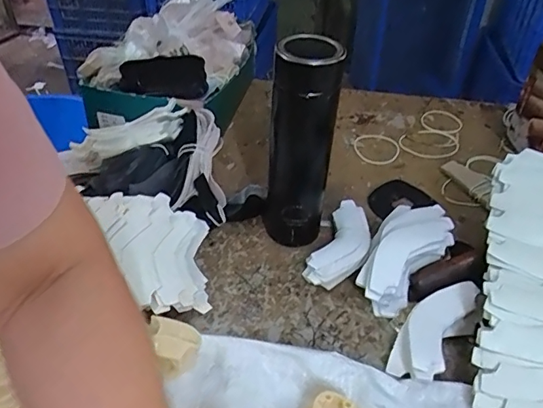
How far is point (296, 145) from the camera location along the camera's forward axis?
49.8 centimetres

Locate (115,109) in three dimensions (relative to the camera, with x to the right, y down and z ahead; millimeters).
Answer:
(-204, -123, 640)

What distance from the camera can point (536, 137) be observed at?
0.652 metres

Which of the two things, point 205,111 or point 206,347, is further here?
point 205,111

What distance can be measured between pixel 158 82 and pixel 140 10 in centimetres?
145.4

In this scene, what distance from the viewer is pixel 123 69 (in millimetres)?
625

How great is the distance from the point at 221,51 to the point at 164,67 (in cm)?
10.3

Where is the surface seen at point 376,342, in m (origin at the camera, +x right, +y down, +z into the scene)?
(0.100, 0.132, 0.468)

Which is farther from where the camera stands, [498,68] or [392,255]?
[498,68]

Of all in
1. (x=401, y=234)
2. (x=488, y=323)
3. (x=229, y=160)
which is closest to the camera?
(x=488, y=323)

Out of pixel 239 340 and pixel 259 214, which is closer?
pixel 239 340

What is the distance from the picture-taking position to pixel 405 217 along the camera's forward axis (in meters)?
0.563

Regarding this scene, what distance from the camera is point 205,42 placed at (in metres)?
0.684

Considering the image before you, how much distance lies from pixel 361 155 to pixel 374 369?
345 mm

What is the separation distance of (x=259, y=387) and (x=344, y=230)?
0.199m

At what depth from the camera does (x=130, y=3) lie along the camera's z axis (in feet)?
6.313

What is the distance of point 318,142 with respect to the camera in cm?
50.1

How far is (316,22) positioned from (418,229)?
6.270 feet

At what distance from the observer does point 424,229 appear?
531 mm

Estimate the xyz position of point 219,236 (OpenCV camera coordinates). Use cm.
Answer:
(-6.1, 3.7, 56.5)

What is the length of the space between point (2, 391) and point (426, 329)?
35.5cm

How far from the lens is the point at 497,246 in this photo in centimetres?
48.4

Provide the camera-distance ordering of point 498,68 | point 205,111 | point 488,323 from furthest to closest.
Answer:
1. point 498,68
2. point 205,111
3. point 488,323
